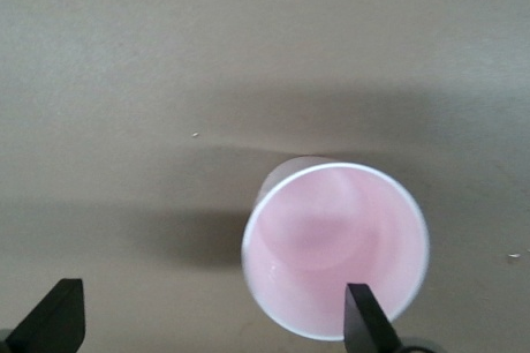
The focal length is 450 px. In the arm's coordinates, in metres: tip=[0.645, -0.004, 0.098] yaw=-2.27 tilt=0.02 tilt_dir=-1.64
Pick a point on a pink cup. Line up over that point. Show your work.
Pink cup: at (337, 246)
Spot straight below the gripper: (224, 229)
Error right in the image ≈ 0.066 m
Error up in the image ≈ -0.011 m
Image right, in the arm's axes = (cos(yaw), sin(yaw)) = (cos(-2.27), sin(-2.27)) = (-0.644, -0.765)
Image up, in the arm's axes = (-sin(yaw), cos(yaw)) = (0.765, -0.644)
Move = error right · image right + error up · image up = 0.066 · (-0.644, -0.765) + (-0.011) · (0.765, -0.644) = (-0.051, -0.043) m
New position = tip + move = (0.645, -0.004) + (-0.051, -0.043) = (0.594, -0.047) m
Length of the move = √((-0.051)² + (-0.043)²) = 0.067 m
Lined up before the move (within 0.02 m)? 0.067 ≥ 0.02, so no
